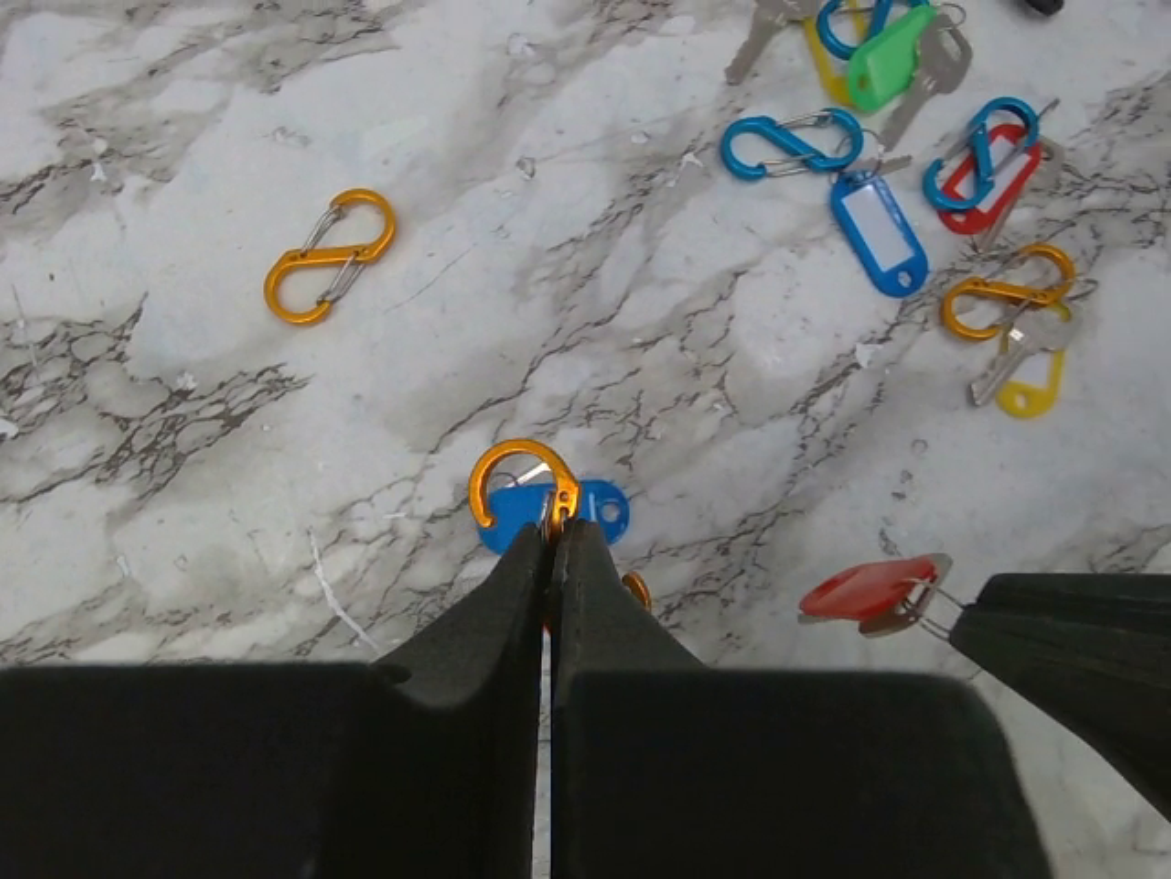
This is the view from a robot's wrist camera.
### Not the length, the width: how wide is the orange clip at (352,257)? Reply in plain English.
Approximately 0.8 in.

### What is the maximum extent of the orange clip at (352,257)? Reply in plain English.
close to 2.0 in

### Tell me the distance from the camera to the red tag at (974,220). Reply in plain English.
I'd estimate 10.1 in.

